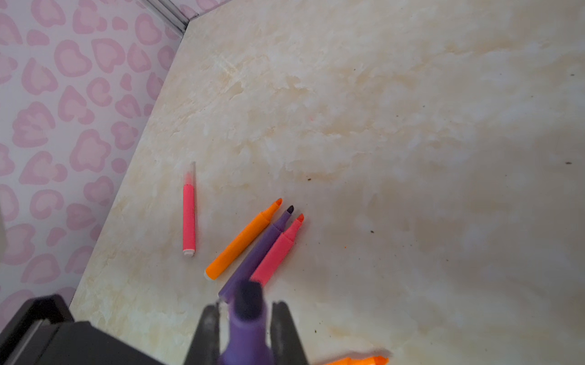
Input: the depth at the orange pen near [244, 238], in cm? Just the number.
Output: 33.9
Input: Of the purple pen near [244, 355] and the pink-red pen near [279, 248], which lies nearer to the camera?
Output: purple pen
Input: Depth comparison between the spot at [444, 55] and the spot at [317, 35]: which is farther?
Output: spot at [317, 35]
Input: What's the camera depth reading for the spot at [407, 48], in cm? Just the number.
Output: 32.2
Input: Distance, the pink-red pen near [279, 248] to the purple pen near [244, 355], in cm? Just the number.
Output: 23.8
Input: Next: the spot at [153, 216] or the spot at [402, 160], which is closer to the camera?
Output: spot at [402, 160]
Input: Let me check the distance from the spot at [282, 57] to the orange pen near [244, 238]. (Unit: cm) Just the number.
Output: 24.7
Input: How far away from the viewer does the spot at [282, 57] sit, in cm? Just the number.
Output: 42.9
